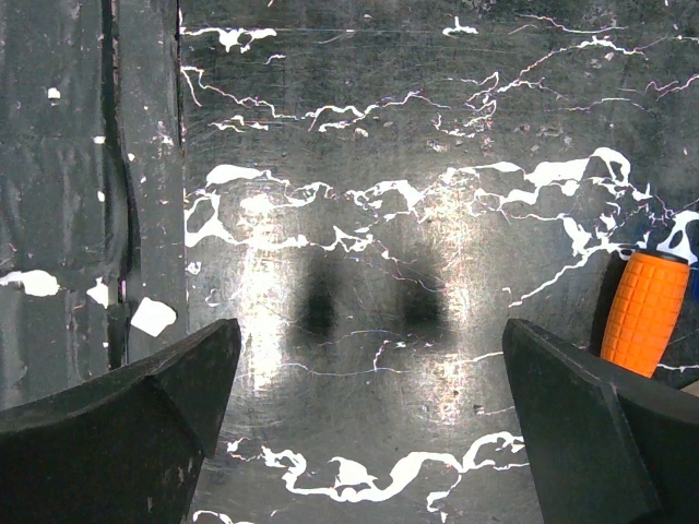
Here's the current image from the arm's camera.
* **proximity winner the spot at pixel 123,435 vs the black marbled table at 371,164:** The spot at pixel 123,435
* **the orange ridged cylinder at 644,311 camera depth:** 7.9 inches
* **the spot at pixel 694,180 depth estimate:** 8.7 inches
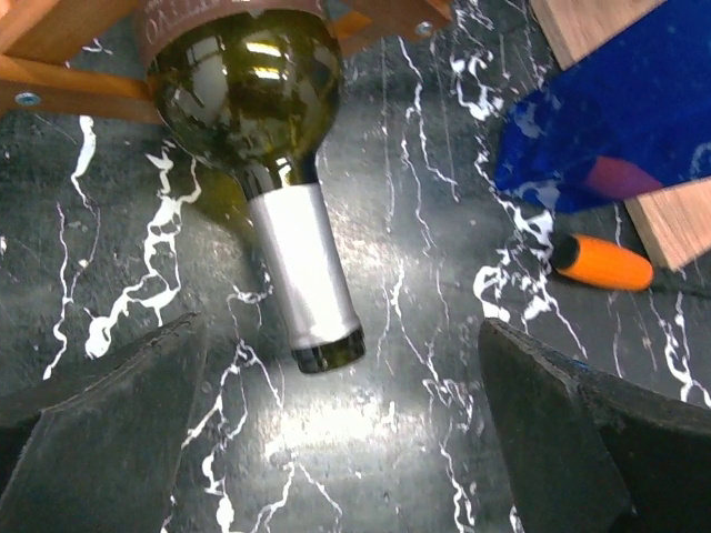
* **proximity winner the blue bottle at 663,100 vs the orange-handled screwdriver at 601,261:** The blue bottle
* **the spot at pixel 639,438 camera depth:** 2.6 inches
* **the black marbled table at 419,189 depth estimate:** 11.3 inches
